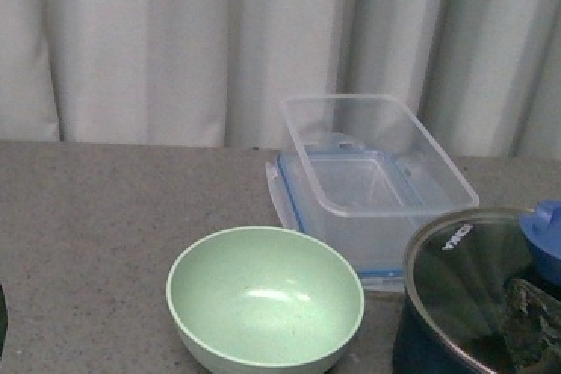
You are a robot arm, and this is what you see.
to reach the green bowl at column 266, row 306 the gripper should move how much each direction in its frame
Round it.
Approximately 2 in right, 11 in down and 11 in forward.

